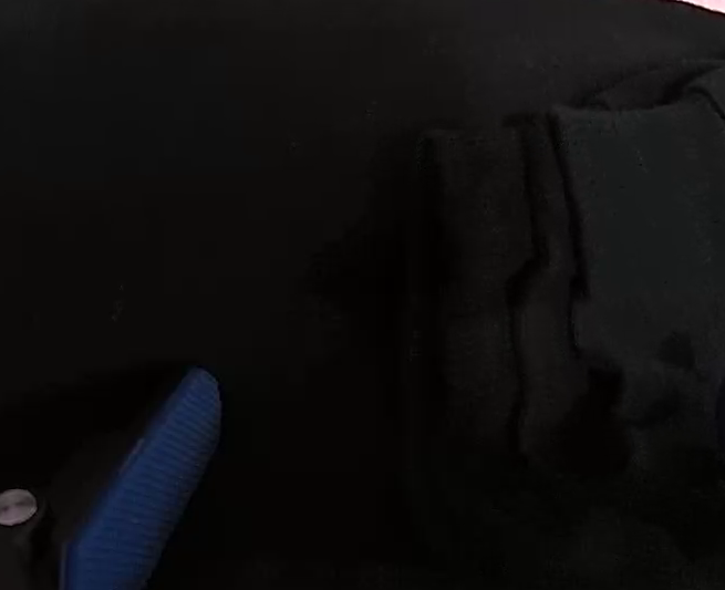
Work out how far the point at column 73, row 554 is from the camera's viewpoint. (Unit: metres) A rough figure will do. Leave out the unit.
0.07

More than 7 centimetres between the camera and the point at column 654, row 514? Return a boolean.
true

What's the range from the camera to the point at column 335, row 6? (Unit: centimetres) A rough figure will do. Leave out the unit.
13

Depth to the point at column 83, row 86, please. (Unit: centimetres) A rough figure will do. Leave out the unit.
11

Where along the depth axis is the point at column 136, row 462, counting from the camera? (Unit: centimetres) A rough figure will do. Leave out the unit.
9

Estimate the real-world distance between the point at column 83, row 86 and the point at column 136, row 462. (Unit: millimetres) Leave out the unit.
67

